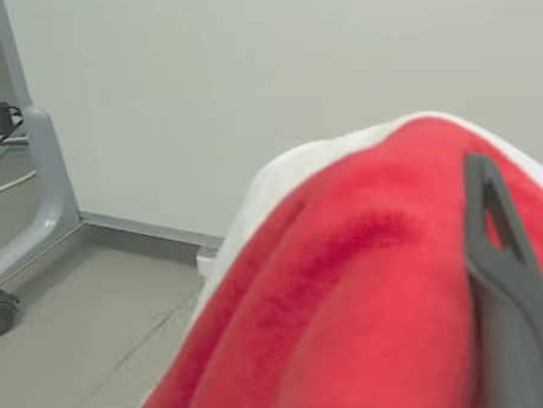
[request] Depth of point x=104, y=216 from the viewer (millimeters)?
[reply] I'd estimate 968 millimeters.
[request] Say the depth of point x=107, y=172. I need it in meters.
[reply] Around 0.912 meters.
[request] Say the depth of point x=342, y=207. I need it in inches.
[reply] Around 3.4 inches.
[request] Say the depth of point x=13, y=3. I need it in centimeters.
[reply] Roughly 81.9 centimeters from the viewpoint.
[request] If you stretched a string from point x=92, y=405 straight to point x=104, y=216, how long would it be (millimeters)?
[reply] Somewhere around 286 millimeters.
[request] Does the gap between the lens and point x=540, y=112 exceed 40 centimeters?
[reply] yes
